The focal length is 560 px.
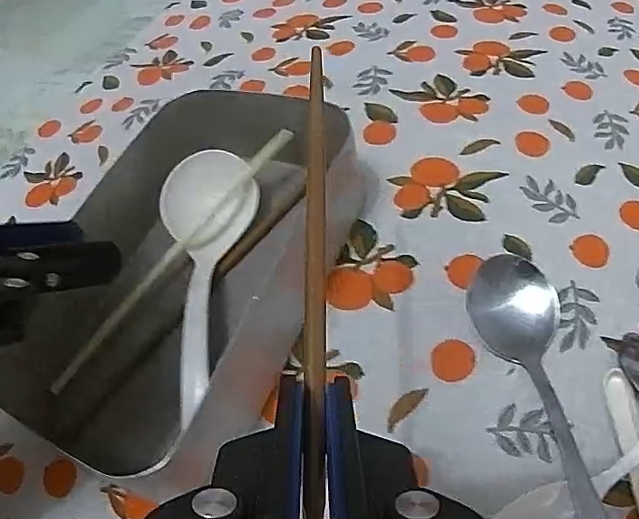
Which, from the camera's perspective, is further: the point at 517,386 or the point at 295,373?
the point at 295,373

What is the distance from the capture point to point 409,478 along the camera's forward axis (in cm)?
9.0

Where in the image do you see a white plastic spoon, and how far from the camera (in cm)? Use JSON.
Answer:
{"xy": [209, 205], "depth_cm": 30.0}

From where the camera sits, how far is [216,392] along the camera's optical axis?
0.203m

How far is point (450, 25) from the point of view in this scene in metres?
0.405

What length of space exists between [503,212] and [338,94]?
0.489 ft

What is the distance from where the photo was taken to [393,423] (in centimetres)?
23.1

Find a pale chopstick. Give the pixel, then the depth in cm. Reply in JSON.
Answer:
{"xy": [173, 259], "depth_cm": 29.5}

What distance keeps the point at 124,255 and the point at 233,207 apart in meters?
0.073

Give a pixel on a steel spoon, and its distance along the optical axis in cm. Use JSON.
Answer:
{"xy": [515, 309], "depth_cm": 23.9}

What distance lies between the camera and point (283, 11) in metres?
0.465

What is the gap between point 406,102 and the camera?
13.96 inches

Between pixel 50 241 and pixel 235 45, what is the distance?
0.283 metres

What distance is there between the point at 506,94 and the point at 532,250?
0.429 feet

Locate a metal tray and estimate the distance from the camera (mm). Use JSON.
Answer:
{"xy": [137, 165], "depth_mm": 302}

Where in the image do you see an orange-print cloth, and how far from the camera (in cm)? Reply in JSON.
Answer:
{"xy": [588, 57], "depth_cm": 35.6}

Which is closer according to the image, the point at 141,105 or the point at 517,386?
the point at 517,386

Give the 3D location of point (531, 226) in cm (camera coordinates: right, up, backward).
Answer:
(11.2, 1.7, -27.9)

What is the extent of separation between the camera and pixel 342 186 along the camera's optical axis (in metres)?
0.270

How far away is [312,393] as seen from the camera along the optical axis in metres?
0.120

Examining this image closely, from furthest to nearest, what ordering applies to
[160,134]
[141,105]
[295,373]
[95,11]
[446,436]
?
1. [95,11]
2. [141,105]
3. [160,134]
4. [295,373]
5. [446,436]

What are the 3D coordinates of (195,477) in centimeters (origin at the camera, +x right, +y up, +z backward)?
(-4.9, -8.6, -20.4)
